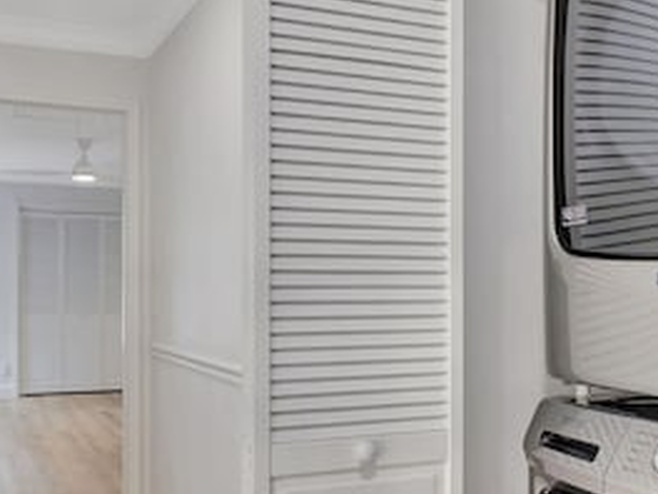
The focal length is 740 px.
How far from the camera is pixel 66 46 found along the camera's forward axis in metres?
3.34

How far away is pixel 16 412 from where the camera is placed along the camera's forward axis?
6307 mm

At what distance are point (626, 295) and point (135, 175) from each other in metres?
2.70

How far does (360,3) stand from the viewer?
1405mm

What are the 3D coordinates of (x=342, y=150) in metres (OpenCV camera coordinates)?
(0.02, -0.17, 1.38)

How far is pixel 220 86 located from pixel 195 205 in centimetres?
49

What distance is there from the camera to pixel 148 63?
3.52 metres

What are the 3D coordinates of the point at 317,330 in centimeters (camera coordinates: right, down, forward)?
(-3, 15, 135)

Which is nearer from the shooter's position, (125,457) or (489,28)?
(489,28)

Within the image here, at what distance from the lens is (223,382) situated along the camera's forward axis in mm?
2565

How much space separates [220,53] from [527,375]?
1616 millimetres

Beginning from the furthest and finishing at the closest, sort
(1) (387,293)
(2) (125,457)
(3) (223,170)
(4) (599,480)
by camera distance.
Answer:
(2) (125,457) → (3) (223,170) → (1) (387,293) → (4) (599,480)

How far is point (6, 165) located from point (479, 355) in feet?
19.8

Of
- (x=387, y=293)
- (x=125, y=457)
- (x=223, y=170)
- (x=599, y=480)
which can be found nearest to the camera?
(x=599, y=480)

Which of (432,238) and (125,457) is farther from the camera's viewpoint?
(125,457)

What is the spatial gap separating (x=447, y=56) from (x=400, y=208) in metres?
0.31

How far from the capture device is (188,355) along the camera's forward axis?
114 inches

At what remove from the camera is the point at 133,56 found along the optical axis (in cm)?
351

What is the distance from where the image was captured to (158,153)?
3.36 metres

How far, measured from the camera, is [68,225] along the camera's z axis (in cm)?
763

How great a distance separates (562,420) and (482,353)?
0.90ft

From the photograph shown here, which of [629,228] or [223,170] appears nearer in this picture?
[629,228]

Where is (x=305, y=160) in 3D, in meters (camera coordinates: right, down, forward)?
(-0.05, -0.15, 1.34)
